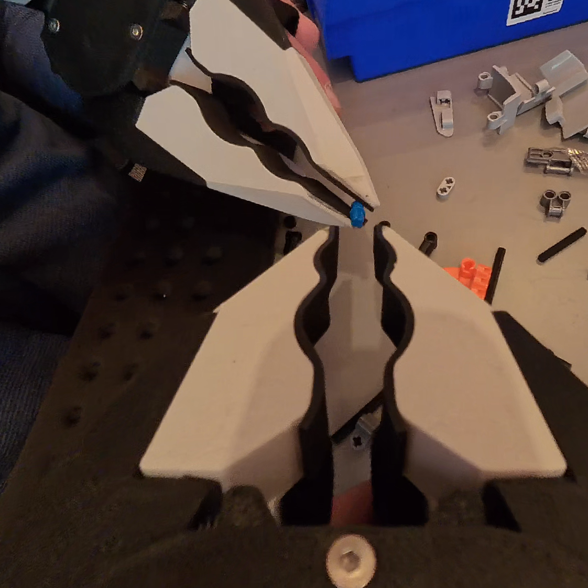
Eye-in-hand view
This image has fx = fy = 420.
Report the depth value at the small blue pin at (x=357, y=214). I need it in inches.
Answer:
6.0 inches
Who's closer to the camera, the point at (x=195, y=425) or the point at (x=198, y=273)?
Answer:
the point at (x=195, y=425)
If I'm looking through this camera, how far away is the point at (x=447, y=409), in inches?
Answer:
2.8 inches
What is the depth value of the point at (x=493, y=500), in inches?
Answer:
2.3 inches
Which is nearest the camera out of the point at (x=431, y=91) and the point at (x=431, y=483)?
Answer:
the point at (x=431, y=483)
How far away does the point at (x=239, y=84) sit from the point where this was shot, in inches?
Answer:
6.3 inches
